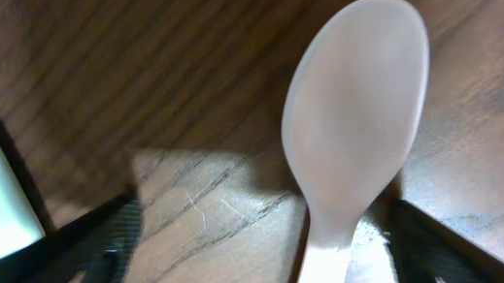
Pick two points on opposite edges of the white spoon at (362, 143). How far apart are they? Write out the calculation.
True size ≈ 3.5 cm
Opposite edges: (281, 122), (407, 155)
Size in the image = sqrt((407 - 281)^2 + (155 - 122)^2) = 130 px
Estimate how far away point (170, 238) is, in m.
0.099
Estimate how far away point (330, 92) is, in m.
0.076
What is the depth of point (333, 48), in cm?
7.3
